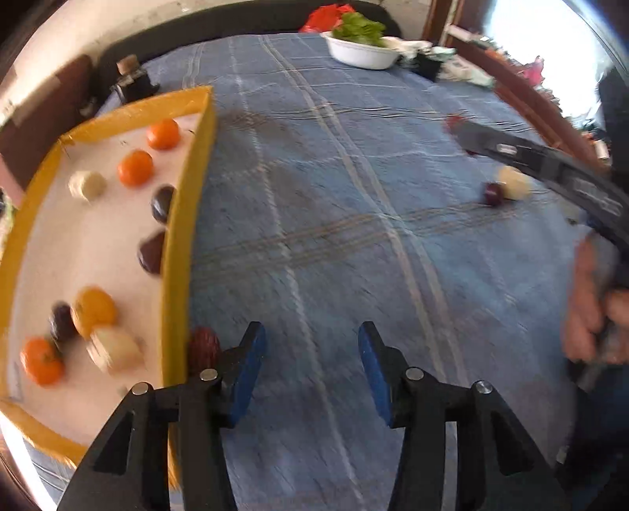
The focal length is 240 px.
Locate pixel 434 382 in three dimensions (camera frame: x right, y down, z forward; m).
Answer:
(0.042, 0.041, 0.069)

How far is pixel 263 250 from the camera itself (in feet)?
0.500

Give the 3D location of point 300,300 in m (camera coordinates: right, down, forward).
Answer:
(-0.007, 0.020, 0.140)

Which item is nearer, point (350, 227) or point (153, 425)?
point (153, 425)

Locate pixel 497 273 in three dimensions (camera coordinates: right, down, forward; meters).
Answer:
(0.151, 0.007, 0.156)

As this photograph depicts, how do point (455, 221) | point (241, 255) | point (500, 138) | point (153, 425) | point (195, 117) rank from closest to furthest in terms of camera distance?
point (153, 425) < point (500, 138) < point (241, 255) < point (455, 221) < point (195, 117)

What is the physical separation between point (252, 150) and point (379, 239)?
13.4 cm

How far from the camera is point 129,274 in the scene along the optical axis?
5.23 inches

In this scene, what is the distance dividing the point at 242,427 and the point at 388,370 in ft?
0.283

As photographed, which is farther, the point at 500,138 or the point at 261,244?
the point at 261,244

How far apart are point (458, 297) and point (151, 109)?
0.344 m

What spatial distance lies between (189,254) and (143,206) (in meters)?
0.079

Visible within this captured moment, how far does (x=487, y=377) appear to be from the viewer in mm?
120

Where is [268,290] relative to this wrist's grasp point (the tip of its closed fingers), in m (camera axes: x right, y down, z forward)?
(-0.026, -0.020, 0.011)

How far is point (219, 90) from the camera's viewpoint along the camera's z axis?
0.788ft

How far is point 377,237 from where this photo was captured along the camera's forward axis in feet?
0.529

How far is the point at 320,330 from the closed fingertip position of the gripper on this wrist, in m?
0.005

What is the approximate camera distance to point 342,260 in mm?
153

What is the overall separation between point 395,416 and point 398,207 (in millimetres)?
150

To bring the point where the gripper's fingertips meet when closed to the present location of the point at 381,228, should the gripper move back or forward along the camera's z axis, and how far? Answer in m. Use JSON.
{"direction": "forward", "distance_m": 0.034}

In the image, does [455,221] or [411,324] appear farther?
[455,221]

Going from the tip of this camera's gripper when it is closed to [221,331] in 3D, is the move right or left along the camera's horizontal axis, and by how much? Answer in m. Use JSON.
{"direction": "left", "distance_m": 0.052}

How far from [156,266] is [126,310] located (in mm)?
41

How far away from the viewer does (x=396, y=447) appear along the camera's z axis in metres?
0.103

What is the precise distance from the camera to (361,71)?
11.43 inches

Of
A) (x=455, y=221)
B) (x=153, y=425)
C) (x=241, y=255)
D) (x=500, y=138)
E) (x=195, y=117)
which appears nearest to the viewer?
(x=153, y=425)

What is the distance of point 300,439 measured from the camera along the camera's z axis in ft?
0.344
